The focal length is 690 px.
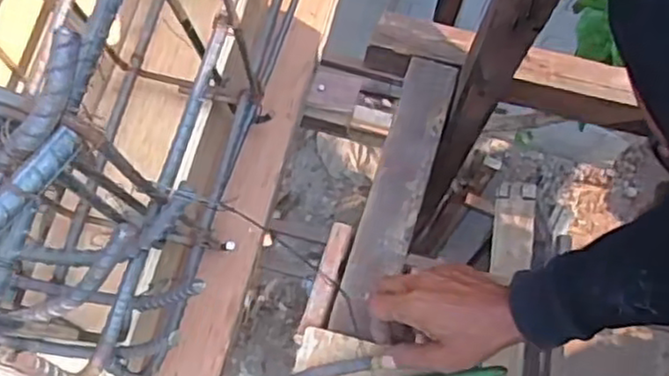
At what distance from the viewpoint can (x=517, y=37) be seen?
534 millimetres

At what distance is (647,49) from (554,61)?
0.235 metres

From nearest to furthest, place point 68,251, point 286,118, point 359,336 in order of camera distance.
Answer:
point 68,251
point 359,336
point 286,118

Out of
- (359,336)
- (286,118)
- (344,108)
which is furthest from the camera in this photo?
(344,108)

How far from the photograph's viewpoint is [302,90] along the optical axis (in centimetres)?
83.3

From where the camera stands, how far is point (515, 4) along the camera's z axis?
19.34 inches

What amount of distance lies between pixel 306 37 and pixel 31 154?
582mm

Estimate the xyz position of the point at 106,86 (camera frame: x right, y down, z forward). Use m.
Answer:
(-0.237, -0.105, 0.713)

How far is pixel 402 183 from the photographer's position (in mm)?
680

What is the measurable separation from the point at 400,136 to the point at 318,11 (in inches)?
9.42

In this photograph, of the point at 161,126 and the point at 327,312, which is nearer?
the point at 327,312

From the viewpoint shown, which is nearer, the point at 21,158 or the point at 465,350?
the point at 21,158

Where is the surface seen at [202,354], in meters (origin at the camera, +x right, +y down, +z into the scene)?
(-0.140, 0.176, 0.727)

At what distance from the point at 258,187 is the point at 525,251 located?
158.2 cm

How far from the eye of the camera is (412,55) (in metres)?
0.723

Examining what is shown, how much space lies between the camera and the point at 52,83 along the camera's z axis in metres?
0.287

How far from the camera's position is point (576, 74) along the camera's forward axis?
28.57 inches

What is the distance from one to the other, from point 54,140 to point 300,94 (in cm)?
54.9

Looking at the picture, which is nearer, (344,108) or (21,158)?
(21,158)

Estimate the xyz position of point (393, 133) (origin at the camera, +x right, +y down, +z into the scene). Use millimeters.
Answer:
(60, -56, 703)

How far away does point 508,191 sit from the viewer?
235.0cm

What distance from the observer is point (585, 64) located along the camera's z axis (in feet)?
2.379

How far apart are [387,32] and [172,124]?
0.806 feet
